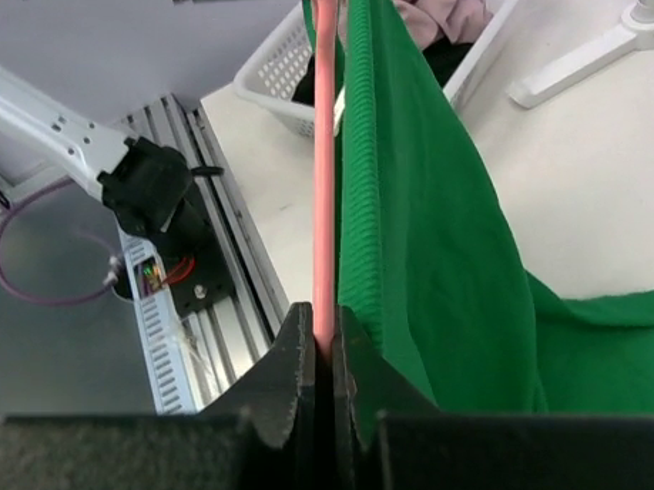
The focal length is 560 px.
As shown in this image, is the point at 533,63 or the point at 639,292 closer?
the point at 639,292

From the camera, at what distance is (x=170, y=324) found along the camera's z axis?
617 millimetres

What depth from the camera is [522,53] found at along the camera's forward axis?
0.691 metres

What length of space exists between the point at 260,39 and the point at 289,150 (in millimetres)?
253

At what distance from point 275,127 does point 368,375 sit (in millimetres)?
687

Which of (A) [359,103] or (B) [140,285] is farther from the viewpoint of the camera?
(B) [140,285]

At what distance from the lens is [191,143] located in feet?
2.579

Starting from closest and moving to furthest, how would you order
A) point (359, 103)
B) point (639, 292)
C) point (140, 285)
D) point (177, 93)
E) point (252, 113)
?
point (359, 103) < point (639, 292) < point (140, 285) < point (252, 113) < point (177, 93)

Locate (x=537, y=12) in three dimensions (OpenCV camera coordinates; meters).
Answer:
(0.278, -0.307, 0.725)

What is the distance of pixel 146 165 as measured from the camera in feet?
1.822

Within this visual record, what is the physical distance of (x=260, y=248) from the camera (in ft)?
2.115

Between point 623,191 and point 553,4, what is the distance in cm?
31.9

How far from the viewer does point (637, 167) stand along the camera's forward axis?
553 mm

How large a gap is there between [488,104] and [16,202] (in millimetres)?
686

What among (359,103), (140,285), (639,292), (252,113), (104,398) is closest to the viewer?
(359,103)

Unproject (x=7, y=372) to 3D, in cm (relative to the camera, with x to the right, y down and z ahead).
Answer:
(-37.4, 15.0, 65.3)

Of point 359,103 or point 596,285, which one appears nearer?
point 359,103

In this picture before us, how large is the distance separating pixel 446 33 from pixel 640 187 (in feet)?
0.852

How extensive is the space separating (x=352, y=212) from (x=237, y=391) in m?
0.072

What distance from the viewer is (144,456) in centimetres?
3.2

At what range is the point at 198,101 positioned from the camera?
899 millimetres

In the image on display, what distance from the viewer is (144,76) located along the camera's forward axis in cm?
83.4

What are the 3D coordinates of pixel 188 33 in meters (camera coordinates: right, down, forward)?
(-0.203, -0.310, 0.814)
